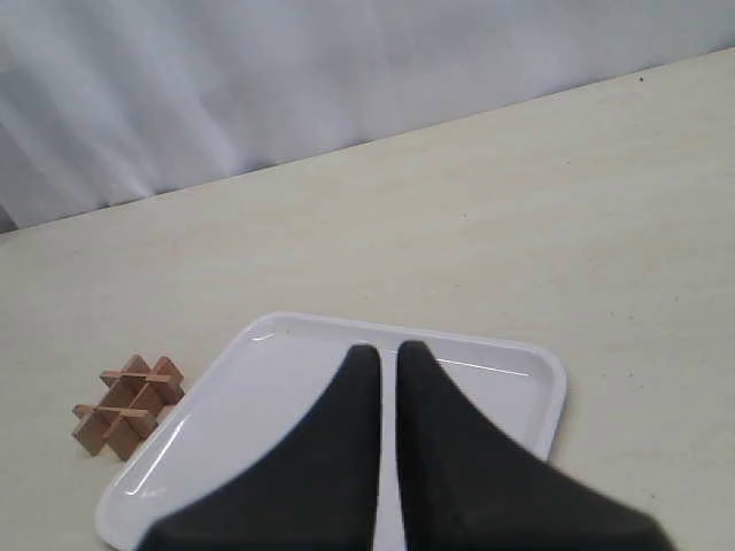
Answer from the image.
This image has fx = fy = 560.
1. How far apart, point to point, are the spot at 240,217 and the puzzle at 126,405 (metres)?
About 0.272 metres.
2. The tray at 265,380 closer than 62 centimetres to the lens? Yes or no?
Yes.
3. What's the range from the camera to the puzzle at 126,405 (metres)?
About 0.423 metres.
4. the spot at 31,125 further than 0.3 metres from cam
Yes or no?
Yes.
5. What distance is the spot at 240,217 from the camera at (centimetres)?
About 64.4 centimetres.
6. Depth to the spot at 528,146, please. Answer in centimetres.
About 56.1 centimetres.
